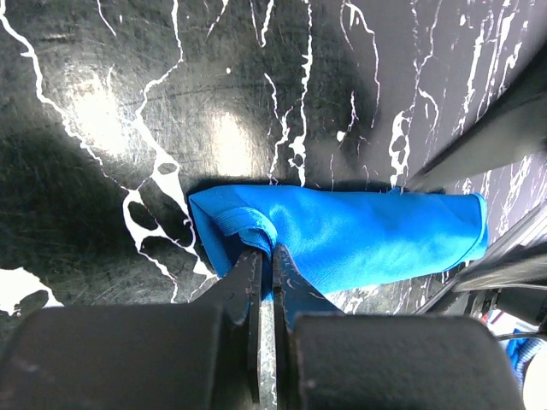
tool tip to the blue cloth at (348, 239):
0.046 m
